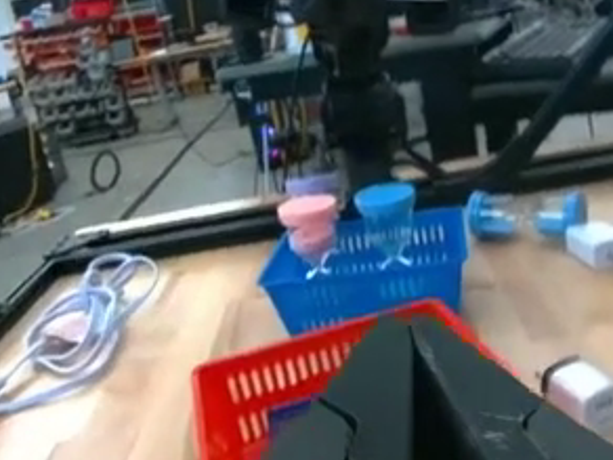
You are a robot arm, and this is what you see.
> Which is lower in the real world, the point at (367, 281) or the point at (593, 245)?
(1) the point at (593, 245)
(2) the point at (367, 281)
1
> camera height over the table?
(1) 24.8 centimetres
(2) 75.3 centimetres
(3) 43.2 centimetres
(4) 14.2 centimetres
1
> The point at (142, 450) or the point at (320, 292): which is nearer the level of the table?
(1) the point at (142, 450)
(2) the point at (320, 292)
1
